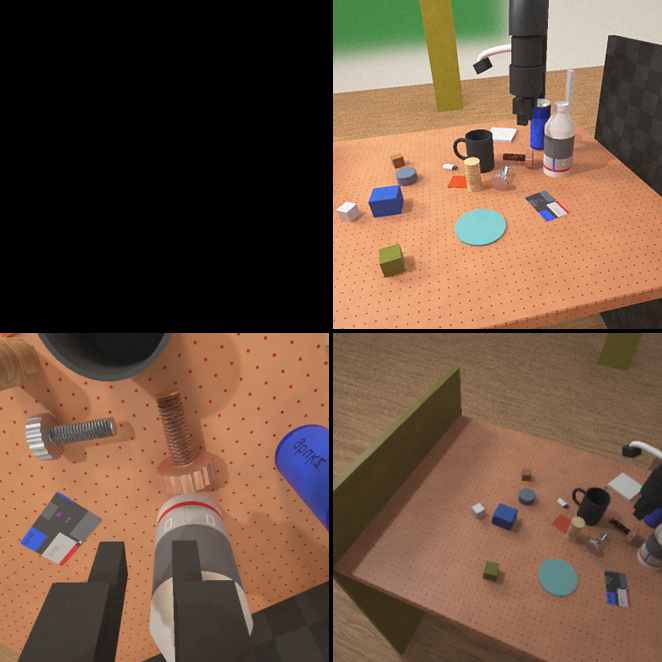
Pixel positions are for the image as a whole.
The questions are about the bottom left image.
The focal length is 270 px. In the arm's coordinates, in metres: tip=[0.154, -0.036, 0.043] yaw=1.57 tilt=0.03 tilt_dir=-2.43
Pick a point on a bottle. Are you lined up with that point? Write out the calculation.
Bottle: pixel (213, 554)
Spot straight below the gripper: (159, 456)
Error right in the picture: about 0.040 m
Error up in the picture: about -0.040 m
Picture right, in the arm's axes = (cos(yaw), sin(yaw)) = (cos(1.57), sin(1.57)) = (0.001, 1.000)
Picture up, in the arm's axes = (-sin(yaw), cos(yaw)) = (-1.000, 0.001)
Move = error right * picture right + error up * picture up = 0.040 * (0.001, 1.000) + (-0.040) * (-1.000, 0.001) = (0.040, 0.040) m
Goal = tip + move = (0.154, -0.036) + (0.040, 0.040) = (0.194, 0.004) m
Length of the move = sqrt(0.040^2 + 0.040^2) = 0.057 m
Lined up (within 0.02 m)? 0.057 >= 0.02, so no
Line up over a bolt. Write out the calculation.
Bolt: pixel (183, 461)
Spot straight below the gripper: (159, 456)
Error right in the picture: about 0.021 m
Error up in the picture: about 0.009 m
Picture right, in the arm's axes = (cos(yaw), sin(yaw)) = (cos(1.57), sin(1.57)) = (0.001, 1.000)
Picture up, in the arm's axes = (-sin(yaw), cos(yaw)) = (-1.000, 0.001)
Move = error right * picture right + error up * picture up = 0.021 * (0.001, 1.000) + 0.009 * (-1.000, 0.001) = (-0.009, 0.021) m
Goal = tip + move = (0.154, -0.036) + (-0.009, 0.021) = (0.145, -0.015) m
Length of the move = sqrt((-0.009)^2 + 0.021^2) = 0.023 m
Lined up before the move (within 0.02 m)? 0.023 >= 0.02, so no
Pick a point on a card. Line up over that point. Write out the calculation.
Card: pixel (60, 529)
Spot straight below the gripper: (159, 456)
Error right in the picture: about -0.108 m
Error up in the picture: about -0.082 m
Picture right, in the arm's axes = (cos(yaw), sin(yaw)) = (cos(1.57), sin(1.57)) = (0.001, 1.000)
Picture up, in the arm's axes = (-sin(yaw), cos(yaw)) = (-1.000, 0.001)
Move = error right * picture right + error up * picture up = -0.108 * (0.001, 1.000) + (-0.082) * (-1.000, 0.001) = (0.082, -0.108) m
Goal = tip + move = (0.154, -0.036) + (0.082, -0.108) = (0.236, -0.144) m
Length of the move = sqrt(0.082^2 + (-0.108)^2) = 0.136 m
Lined up before the move (within 0.02 m)? 0.136 >= 0.02, so no
